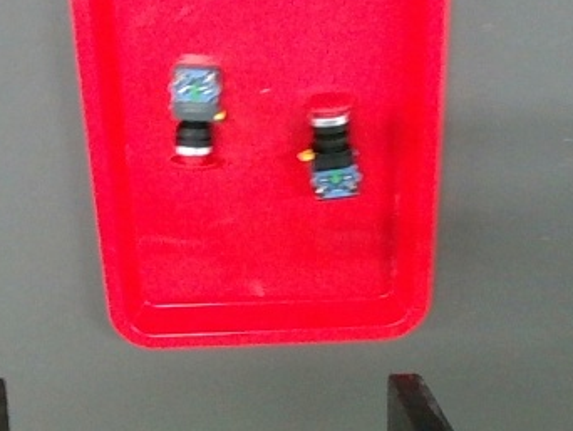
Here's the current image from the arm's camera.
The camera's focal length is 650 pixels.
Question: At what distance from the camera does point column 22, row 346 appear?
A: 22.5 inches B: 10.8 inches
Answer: A: 22.5 inches

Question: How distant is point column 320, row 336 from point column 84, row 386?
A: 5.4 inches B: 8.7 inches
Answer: B: 8.7 inches

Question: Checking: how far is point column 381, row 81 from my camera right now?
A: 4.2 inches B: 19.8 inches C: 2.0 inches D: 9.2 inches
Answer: B: 19.8 inches

